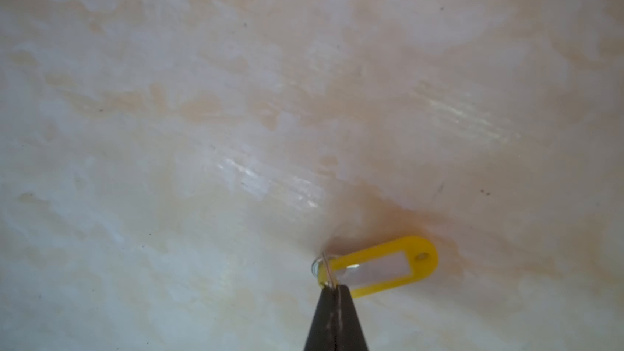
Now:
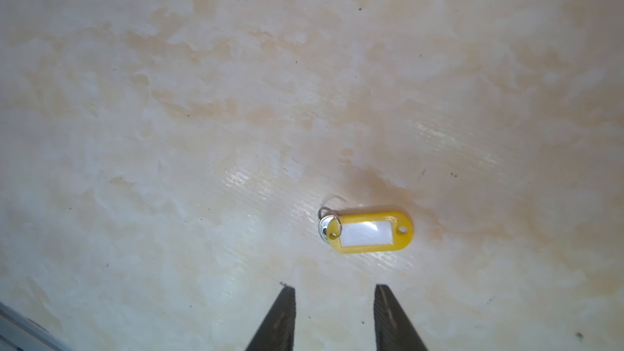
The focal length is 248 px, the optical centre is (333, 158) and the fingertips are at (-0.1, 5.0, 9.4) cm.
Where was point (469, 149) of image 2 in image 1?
[510, 156]
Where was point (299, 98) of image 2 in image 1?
[254, 81]
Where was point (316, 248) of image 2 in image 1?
[293, 283]
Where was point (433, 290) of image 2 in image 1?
[448, 335]
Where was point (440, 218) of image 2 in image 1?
[462, 250]
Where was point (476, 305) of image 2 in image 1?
out of view
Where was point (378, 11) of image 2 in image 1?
out of view
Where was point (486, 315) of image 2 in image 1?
out of view
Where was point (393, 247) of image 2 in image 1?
[409, 278]
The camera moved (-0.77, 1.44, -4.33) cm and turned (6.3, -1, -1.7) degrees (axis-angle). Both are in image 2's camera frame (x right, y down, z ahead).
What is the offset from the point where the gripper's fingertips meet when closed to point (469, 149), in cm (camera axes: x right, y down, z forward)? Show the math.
In image 1: (510, 156)
Lens distortion: small
With the camera's turn undone = (510, 156) rotated by (-6.3, 1, 1.7) degrees = (517, 189)
Disparity in x = 517 − 469 = 48 px
Pixels from centre = 517 − 333 = 184 px
Depth = (focal length × move right − pixels from centre × move ahead) ÷ disparity = (248 × (-0.77) − 184 × (-4.33)) ÷ 48 = (-190.96 − (-796.72)) ÷ 48 = 605.76 ÷ 48 = 12.6 cm
Right of the camera = (x − centre x) × depth ÷ focal length = (469 − 333) × 12.6 ÷ 248 = 6.9 cm
Down from the camera = (y − centre y) × depth ÷ focal length = (149 − 158) × 12.6 ÷ 248 = -0.5 cm
From the fingertips = (right, down, depth) − fingertips = (6.9, -0.5, 12.6) − (-0.1, 5.0, 9.4) = (7.0, -5.5, 3.2) cm
Between the fingers? no
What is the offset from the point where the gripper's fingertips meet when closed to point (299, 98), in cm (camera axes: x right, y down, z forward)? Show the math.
In image 1: (254, 81)
Lens distortion: small
With the camera's turn undone = (254, 81) rotated by (-6.3, 1, 1.7) degrees = (263, 108)
Disparity in x = 263 − 299 = -36 px
Pixels from centre = 263 − 333 = -70 px
Depth = (focal length × move right − pixels from centre × move ahead) ÷ disparity = (248 × (-0.77) − (-70) × (-4.33)) ÷ (-36) = (-190.96 − 303.1) ÷ (-36) = -494.06 ÷ (-36) = 13.7 cm
Right of the camera ≈ -1.9 cm
Down from the camera ≈ -3.1 cm
From the fingertips = (right, down, depth) − fingertips = (-1.9, -3.1, 13.7) − (-0.1, 5.0, 9.4) = (-1.8, -8.1, 4.3) cm
Between the fingers? no
